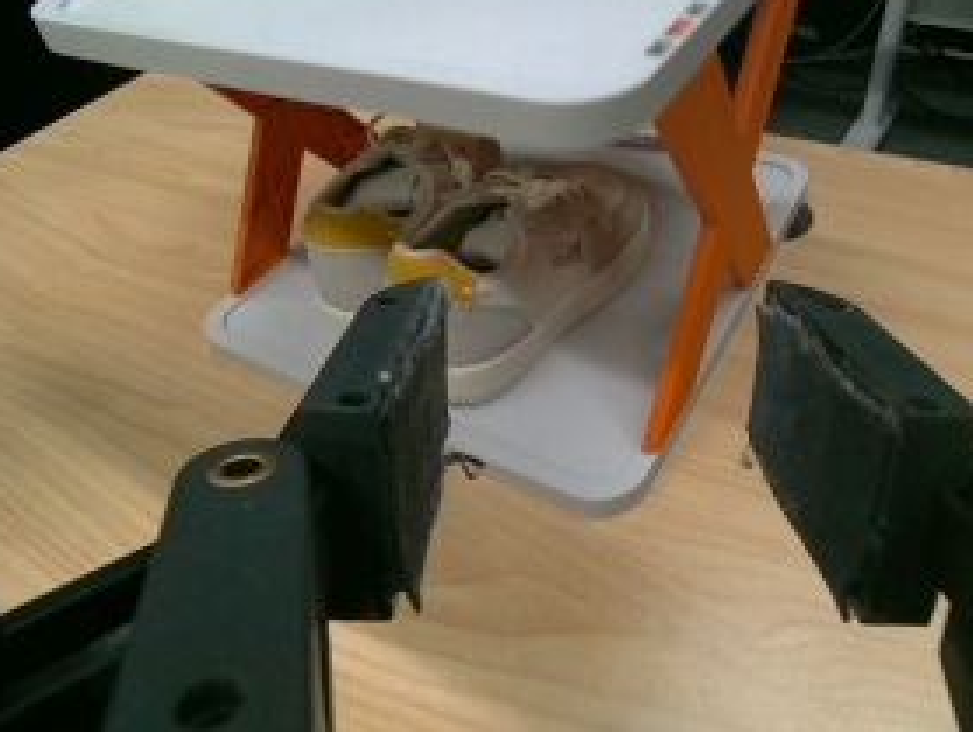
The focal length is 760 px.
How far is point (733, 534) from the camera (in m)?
0.281
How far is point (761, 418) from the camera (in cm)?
10.9
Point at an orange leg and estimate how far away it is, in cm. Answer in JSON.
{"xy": [715, 117], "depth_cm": 25.1}
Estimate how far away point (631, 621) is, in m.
0.260
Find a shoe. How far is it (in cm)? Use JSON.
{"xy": [533, 239], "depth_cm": 31.6}
